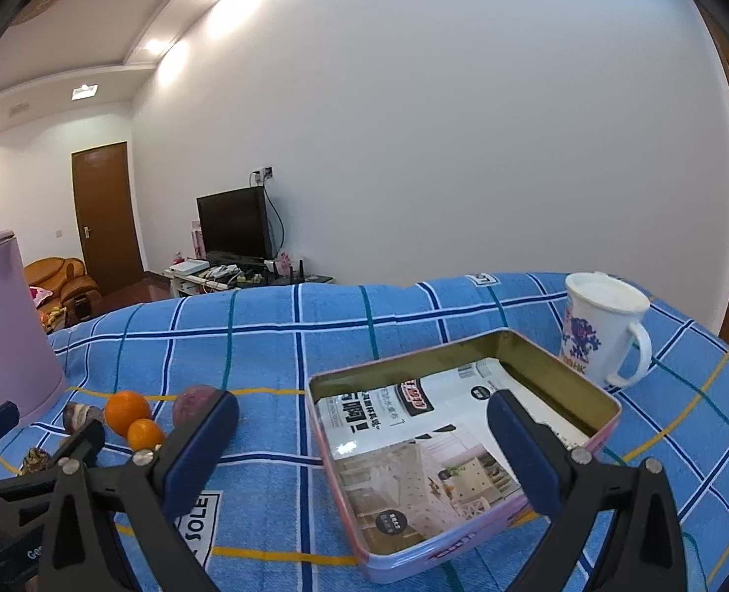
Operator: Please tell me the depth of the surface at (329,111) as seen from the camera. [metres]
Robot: 1.320 metres.
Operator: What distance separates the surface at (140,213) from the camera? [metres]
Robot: 3.233 metres.
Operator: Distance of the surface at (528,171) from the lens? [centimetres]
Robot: Estimated at 95.3 centimetres.
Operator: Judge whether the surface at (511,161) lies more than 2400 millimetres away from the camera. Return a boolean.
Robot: false
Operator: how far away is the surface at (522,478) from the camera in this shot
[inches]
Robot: It's about 2.7 inches away.
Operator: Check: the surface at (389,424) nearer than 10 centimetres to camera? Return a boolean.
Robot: false
